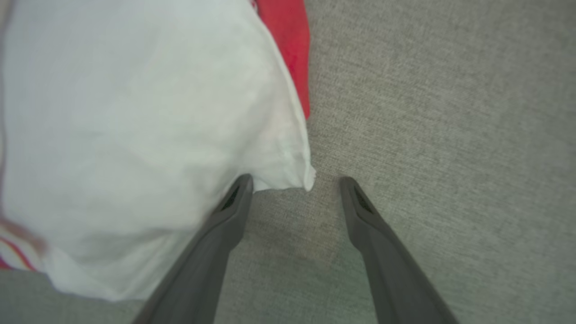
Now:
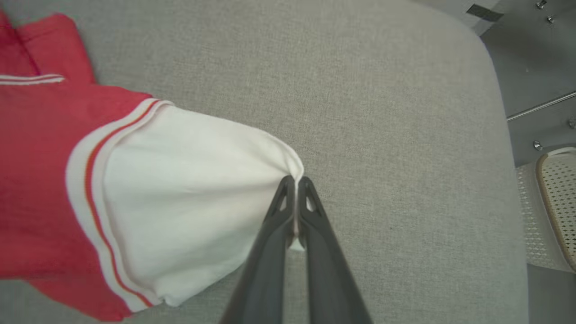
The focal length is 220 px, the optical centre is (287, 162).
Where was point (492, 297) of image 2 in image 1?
out of view
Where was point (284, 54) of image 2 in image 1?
out of view
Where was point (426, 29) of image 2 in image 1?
out of view
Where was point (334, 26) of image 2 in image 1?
out of view
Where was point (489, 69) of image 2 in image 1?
out of view
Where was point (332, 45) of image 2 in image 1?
out of view
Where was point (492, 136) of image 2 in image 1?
out of view
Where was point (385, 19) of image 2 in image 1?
out of view
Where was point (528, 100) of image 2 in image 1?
out of view
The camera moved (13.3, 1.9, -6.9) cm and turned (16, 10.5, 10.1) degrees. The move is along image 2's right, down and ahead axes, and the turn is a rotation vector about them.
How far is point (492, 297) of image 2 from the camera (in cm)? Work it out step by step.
In image 1: out of view, so can't triangulate
Estimated depth ≈ 18.7 cm
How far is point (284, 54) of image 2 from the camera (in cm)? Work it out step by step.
In image 1: out of view, so can't triangulate
Estimated depth ≈ 21.5 cm
